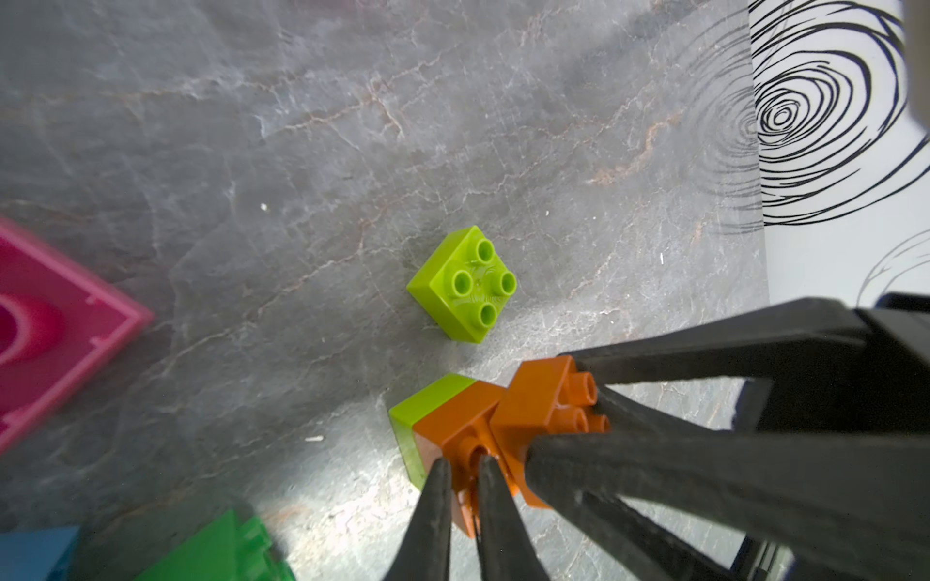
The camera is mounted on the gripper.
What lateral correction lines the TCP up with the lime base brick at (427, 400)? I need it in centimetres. left 1.3
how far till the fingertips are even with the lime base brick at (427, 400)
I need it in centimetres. 2.9
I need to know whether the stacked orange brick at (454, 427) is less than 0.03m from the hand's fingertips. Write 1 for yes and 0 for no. 1
